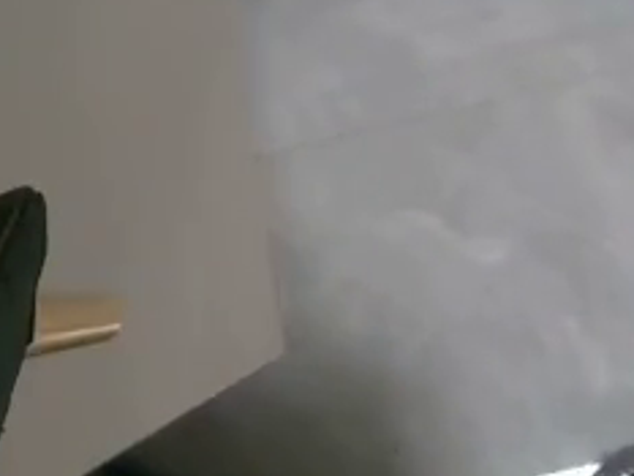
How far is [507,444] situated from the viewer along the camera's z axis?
2.491ft

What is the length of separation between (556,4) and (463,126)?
0.420ft

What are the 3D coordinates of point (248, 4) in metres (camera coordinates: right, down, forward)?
(-0.060, -0.203, 0.774)

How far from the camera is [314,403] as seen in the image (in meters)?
0.770

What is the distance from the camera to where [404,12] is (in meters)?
0.757

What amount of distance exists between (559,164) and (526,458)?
25.1 centimetres

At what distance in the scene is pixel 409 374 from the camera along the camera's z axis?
0.763 metres

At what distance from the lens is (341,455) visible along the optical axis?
77.2cm

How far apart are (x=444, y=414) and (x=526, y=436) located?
7.1 cm

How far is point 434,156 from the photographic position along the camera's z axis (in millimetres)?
755

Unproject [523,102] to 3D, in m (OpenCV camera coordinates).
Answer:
(0.173, -0.114, 0.746)

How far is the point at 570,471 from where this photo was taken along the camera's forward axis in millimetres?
760

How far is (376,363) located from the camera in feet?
2.508

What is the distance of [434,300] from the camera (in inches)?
29.83

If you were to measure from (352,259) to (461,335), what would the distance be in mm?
112

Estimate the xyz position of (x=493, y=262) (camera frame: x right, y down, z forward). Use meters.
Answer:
(0.148, 0.021, 0.751)
